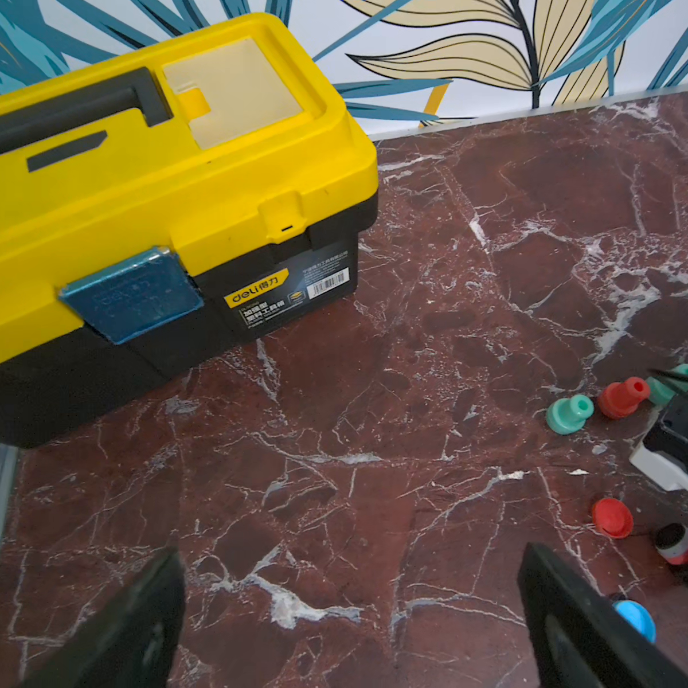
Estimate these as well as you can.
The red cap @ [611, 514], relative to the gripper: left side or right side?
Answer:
right
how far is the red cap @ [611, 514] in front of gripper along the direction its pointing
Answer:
about 14.7 cm
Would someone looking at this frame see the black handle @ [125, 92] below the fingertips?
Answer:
no
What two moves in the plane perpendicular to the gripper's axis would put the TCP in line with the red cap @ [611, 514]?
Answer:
20.0 cm right, 15.8 cm down
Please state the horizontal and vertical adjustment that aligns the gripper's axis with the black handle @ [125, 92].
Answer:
15.5 cm left, 11.2 cm up
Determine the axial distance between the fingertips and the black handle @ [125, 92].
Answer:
about 24.6 cm
